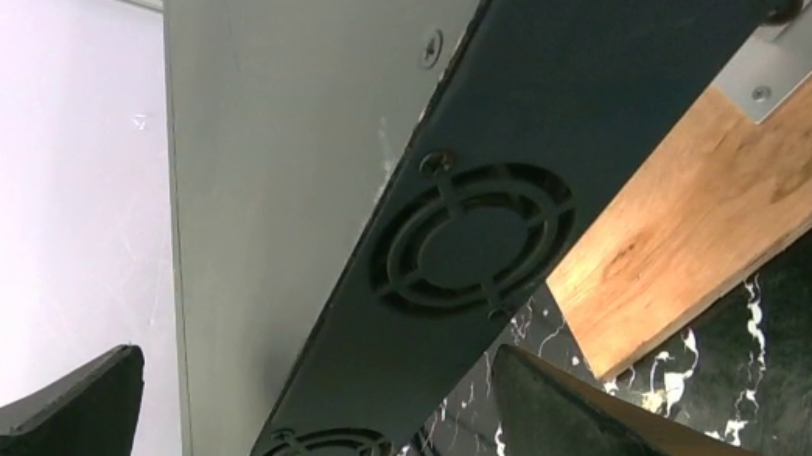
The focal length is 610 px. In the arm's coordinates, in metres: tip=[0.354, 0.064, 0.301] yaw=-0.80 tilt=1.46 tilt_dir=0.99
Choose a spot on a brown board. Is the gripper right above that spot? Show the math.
Brown board: at (721, 198)
Where the gripper would land: (317, 355)
Gap right in the image ≈ -0.035 m, ignoring height (the point only appears right of the landing spot because of the viewpoint)
Gap up in the image ≈ 0.144 m
Image right, in the arm's axes = (cos(yaw), sin(yaw)) = (cos(-0.80), sin(-0.80)) = (0.697, -0.717)
Image up, in the arm's axes = (-sin(yaw), cos(yaw)) = (0.717, 0.697)
Move = gap right · image right + gap up · image up = -0.035 · (0.697, -0.717) + 0.144 · (0.717, 0.697) = (0.079, 0.125) m
New position = tip + move = (0.354, 0.064) + (0.079, 0.125) = (0.433, 0.189) m
Length of the move = √(0.079² + 0.125²) = 0.148 m
Lined up (within 0.02 m)? 0.148 ≥ 0.02, so no
